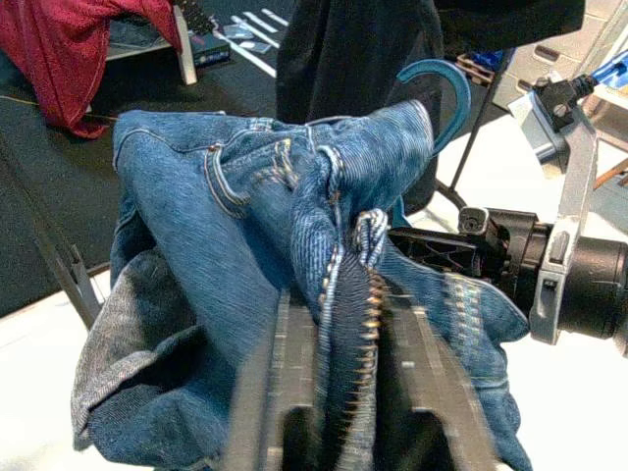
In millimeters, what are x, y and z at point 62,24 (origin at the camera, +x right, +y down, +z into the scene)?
(-683, -563, 1061)

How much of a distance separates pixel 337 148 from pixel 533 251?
13.4cm

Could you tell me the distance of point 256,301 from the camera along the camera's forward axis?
106mm

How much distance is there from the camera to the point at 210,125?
0.167 metres

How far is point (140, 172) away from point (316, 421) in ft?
0.412

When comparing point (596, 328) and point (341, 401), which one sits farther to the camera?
point (596, 328)

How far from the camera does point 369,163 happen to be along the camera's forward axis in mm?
99

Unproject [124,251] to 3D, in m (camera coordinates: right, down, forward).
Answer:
(-0.096, 0.008, 0.198)

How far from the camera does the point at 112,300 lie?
188mm

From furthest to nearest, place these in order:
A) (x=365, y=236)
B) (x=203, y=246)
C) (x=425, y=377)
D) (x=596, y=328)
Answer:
(x=596, y=328) → (x=203, y=246) → (x=365, y=236) → (x=425, y=377)

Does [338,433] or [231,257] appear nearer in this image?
[338,433]

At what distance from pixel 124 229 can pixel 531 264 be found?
190 millimetres

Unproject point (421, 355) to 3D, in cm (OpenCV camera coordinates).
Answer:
(1.8, 2.1, 6.9)

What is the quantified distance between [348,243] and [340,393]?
0.107ft

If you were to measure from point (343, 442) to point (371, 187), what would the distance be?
0.057 metres

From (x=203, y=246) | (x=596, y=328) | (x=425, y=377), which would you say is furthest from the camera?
(x=596, y=328)

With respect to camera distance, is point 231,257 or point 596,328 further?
point 596,328

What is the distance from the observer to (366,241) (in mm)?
91

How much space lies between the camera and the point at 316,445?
0.068m

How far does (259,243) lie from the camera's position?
4.60 inches

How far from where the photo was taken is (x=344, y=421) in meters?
0.071

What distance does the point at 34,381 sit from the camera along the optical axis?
0.849 meters
